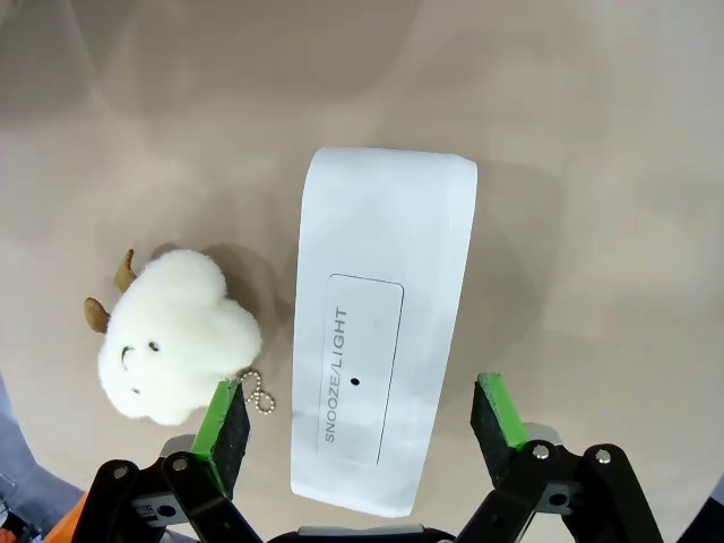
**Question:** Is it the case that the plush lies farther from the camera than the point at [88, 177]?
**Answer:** No

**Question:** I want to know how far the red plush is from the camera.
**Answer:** No red plush in view

